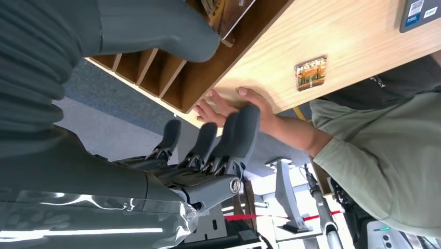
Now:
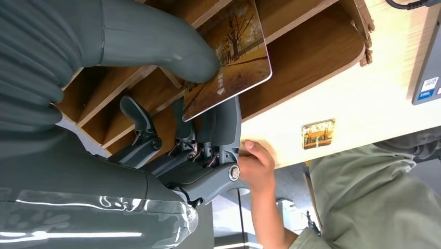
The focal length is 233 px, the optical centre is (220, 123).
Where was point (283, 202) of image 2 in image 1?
[282, 161]
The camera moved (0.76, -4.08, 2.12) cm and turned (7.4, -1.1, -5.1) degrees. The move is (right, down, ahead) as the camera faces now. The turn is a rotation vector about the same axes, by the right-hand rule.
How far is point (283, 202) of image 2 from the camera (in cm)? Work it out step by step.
Match in image 1: (282, 161)
Lens distortion: small
With the camera's turn undone = (282, 161) rotated by (-7.4, 1.1, 5.1) degrees = (284, 199)
Parallax in y = 199 - 202 = -3 px, too small to triangulate
Estimated depth ≈ 305.8 cm
